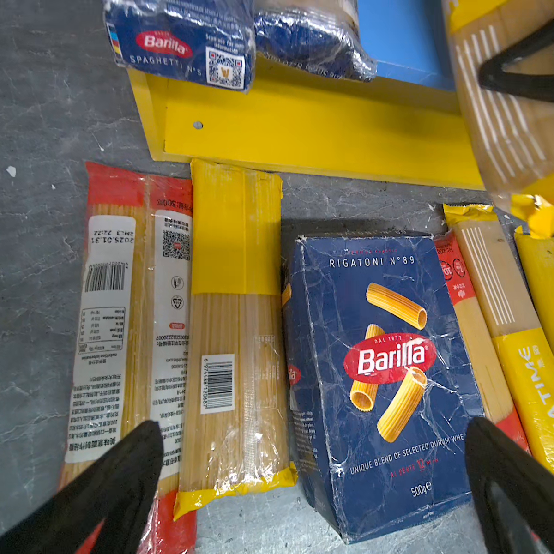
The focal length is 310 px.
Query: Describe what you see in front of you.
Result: Several packs of pasta lie on a grey surface, including a dark blue Barilla rigatoni box and long clear bags of spaghetti-like pasta with red or yellow ends. Behind them is a yellow and blue structure with more blue packs on it. Another pack with a yellow end is at the upper right, next to a black curved object.
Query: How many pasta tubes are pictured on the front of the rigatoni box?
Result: Three pasta tubes are pictured on the front of the box.
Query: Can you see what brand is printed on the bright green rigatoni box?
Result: The rigatoni box is actually dark blue, and the brand on it is Barilla.
Query: Check whether the width of the rigatoni pack @ (381, 374) is under 300 millimetres.
Result: yes
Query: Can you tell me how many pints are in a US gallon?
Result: Eight pints.
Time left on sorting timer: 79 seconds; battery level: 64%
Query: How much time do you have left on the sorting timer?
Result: I have 79 seconds left on the sorting timer.
